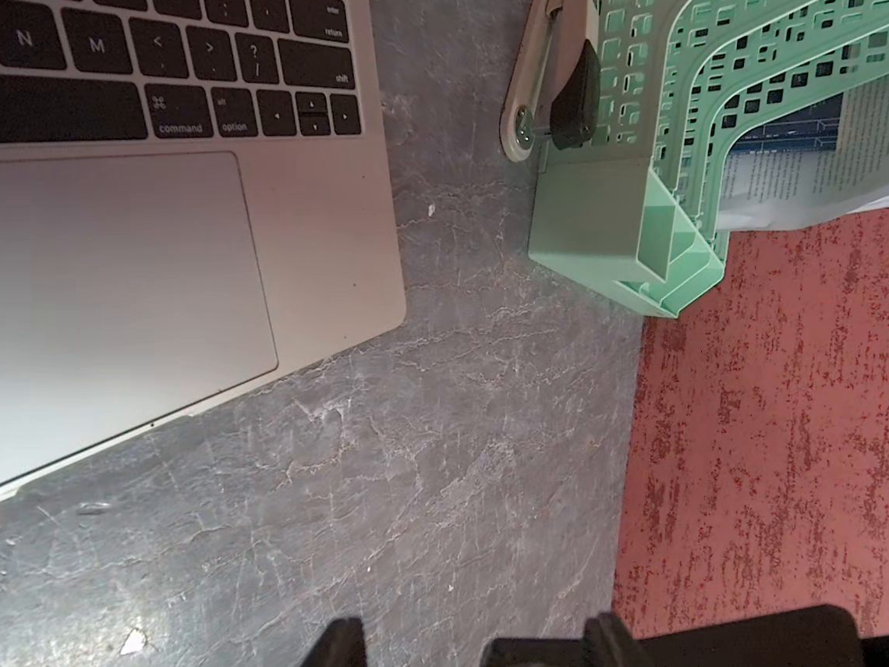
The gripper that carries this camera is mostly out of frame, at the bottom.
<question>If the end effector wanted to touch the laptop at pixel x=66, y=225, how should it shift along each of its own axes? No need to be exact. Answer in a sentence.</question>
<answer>The gripper should go 13 cm left, 4 cm up and 10 cm forward.</answer>
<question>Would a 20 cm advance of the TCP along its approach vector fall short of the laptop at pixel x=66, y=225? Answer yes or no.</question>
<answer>No</answer>
